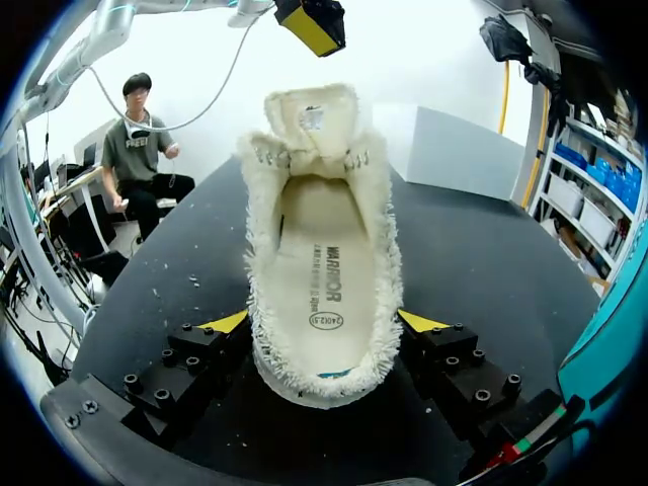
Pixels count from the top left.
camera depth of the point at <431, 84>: 44.6 inches
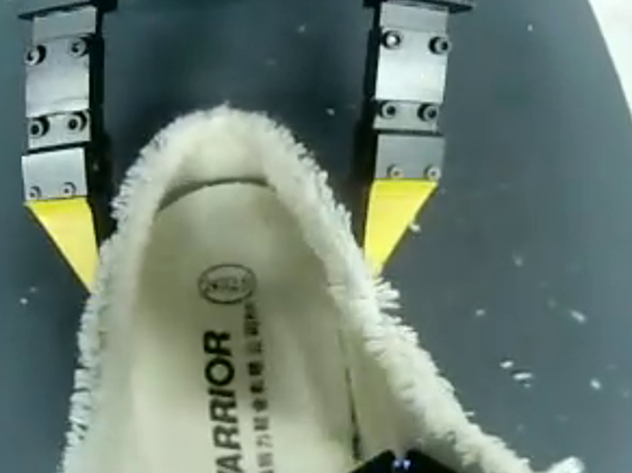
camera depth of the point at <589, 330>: 6.8 inches
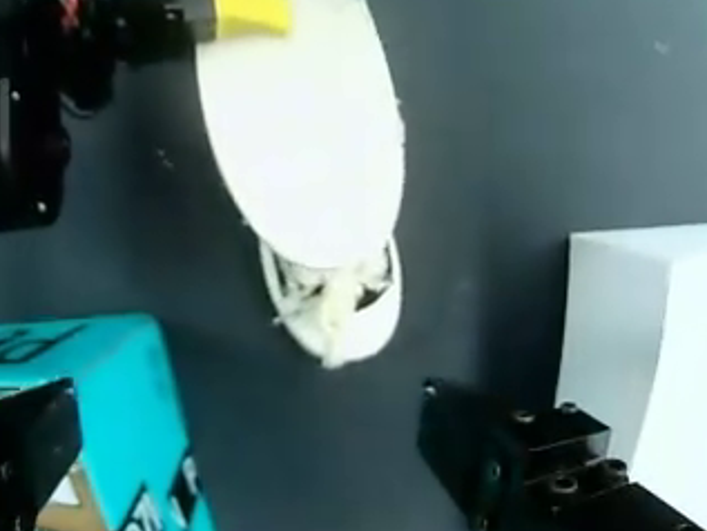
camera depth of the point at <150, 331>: 14.0 inches
